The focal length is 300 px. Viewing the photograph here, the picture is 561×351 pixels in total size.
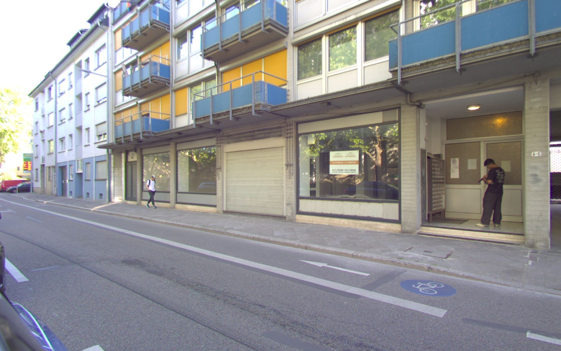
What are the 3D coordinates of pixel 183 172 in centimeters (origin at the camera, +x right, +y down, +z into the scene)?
(-511, -13, 1613)

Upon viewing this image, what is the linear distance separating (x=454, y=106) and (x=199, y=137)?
1037 centimetres

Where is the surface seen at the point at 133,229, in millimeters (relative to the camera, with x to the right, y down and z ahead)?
(-4987, 1779, 10335)

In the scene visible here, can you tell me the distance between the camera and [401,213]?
813 cm

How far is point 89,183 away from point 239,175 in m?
18.2

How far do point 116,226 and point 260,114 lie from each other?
6556 mm

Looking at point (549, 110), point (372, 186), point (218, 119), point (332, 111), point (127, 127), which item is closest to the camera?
point (549, 110)

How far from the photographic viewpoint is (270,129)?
445 inches

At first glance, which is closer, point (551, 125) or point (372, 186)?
point (551, 125)

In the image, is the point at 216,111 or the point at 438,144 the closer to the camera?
the point at 438,144

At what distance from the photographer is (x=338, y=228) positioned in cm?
909

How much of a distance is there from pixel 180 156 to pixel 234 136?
15.4 feet

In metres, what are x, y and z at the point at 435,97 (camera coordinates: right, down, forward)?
(3.79, -1.86, 7.46)

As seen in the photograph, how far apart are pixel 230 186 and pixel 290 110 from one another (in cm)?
469

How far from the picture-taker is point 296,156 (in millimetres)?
10478

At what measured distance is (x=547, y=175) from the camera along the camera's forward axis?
19.9ft

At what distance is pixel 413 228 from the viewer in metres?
7.81

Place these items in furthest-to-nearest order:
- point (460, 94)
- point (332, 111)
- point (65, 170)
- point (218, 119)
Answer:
point (65, 170), point (218, 119), point (332, 111), point (460, 94)

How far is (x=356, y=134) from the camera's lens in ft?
33.7

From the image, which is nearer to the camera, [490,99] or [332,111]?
[490,99]

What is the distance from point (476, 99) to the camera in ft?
24.9

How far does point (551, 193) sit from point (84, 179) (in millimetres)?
28897

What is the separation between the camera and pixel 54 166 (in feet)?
106
